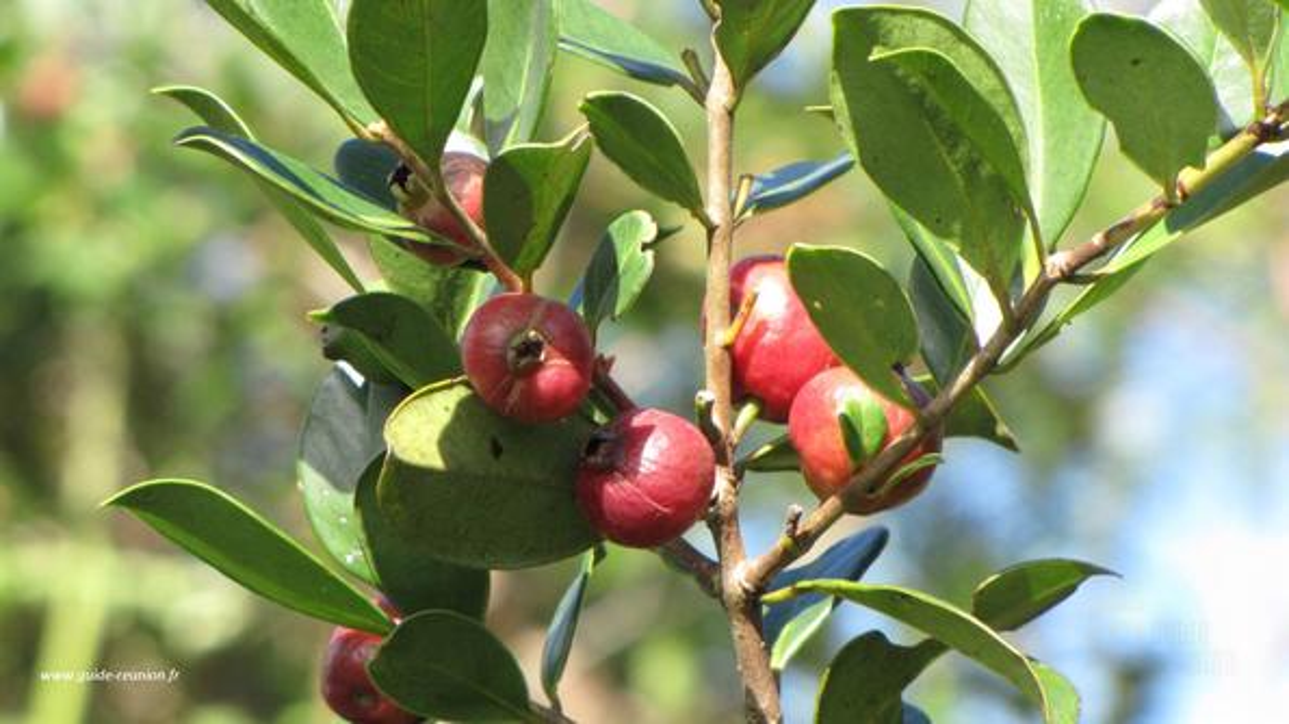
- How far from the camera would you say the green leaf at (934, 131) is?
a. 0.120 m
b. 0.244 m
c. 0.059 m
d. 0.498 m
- d
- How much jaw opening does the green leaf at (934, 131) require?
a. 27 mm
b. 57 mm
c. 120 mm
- a
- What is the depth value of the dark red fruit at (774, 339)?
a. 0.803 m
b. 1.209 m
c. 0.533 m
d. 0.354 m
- c
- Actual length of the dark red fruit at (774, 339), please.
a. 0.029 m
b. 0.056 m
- a
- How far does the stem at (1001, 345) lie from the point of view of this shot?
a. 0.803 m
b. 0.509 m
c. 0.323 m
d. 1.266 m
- b
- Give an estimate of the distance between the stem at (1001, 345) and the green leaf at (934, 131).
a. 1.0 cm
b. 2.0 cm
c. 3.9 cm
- c
